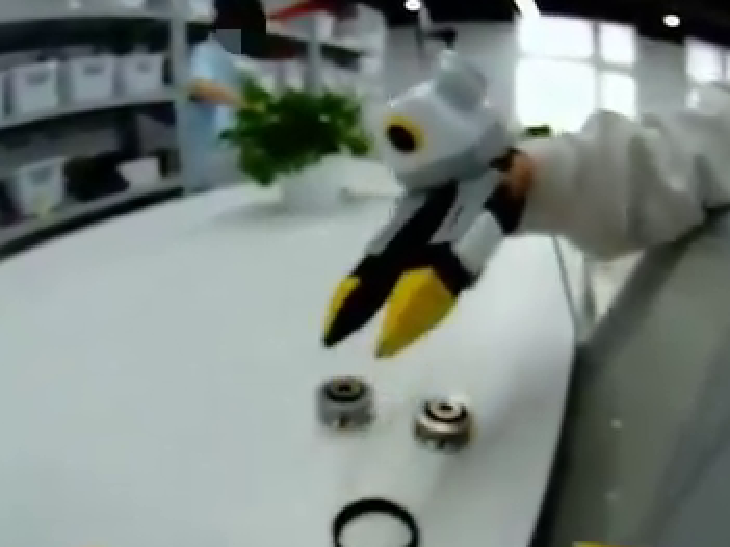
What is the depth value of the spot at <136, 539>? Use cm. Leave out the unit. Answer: 18.9
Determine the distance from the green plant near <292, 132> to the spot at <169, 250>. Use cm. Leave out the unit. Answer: 36.0
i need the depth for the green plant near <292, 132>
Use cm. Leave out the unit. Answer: 90.6
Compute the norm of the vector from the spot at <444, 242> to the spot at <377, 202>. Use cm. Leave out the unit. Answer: 86.1
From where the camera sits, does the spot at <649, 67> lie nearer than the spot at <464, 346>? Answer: no
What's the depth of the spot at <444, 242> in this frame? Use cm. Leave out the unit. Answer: 24.7
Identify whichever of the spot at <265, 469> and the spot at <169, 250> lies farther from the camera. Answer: spot at <169, 250>
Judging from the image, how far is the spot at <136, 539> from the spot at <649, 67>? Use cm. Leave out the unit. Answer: 573.2
